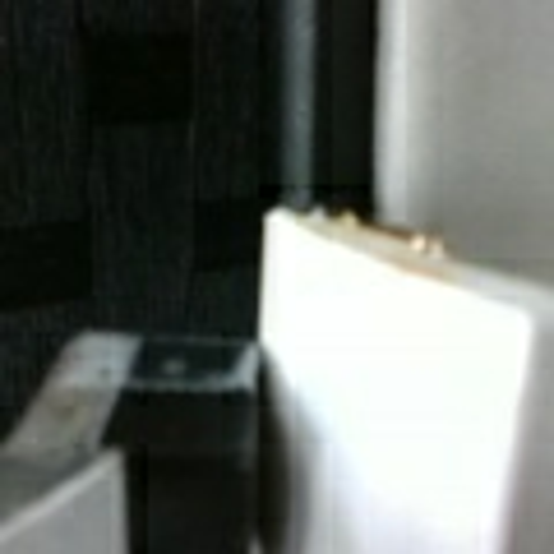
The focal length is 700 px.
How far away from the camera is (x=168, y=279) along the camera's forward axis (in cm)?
26.2

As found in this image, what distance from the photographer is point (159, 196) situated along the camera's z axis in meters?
0.24

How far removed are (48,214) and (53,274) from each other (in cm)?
2.1

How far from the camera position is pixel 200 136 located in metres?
0.24

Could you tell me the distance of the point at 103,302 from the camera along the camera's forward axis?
25.2 centimetres

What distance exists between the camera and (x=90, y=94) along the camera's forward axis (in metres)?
0.22

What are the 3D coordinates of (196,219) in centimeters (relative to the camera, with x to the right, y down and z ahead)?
(-3.8, -2.9, 25.6)

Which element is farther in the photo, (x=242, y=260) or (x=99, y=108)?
(x=242, y=260)

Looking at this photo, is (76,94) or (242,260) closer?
(76,94)

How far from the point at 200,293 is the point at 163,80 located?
0.266ft

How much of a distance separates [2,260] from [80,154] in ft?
0.14

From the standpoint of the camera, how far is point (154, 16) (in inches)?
8.65

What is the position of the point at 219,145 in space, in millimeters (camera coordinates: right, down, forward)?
(-28, -55, 248)

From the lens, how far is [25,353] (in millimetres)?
244

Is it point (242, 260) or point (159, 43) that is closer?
point (159, 43)

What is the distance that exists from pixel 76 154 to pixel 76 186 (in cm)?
1.1

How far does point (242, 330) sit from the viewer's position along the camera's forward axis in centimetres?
29.0

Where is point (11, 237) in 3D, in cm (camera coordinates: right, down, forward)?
(-9.2, -2.0, 22.6)

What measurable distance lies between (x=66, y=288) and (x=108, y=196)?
35 mm

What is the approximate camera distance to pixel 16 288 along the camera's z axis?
0.765 feet
